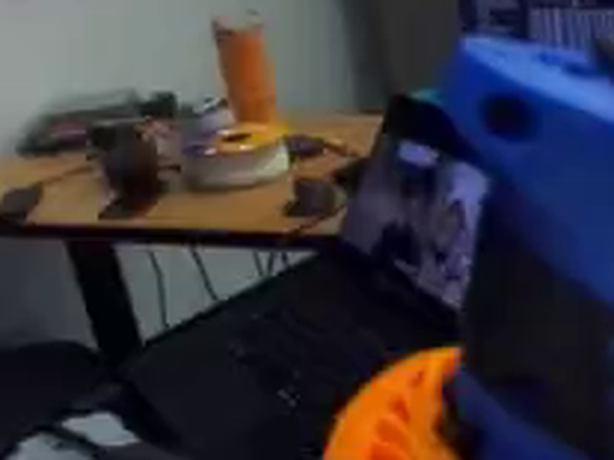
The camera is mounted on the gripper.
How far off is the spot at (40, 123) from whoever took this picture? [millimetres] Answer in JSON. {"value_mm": 2774}
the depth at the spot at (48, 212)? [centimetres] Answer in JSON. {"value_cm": 210.8}
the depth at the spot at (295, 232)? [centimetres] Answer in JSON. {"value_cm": 176.9}
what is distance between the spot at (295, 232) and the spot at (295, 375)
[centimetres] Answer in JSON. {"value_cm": 72.3}
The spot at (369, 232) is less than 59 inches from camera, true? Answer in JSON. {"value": true}
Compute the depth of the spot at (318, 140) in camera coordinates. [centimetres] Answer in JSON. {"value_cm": 218.5}
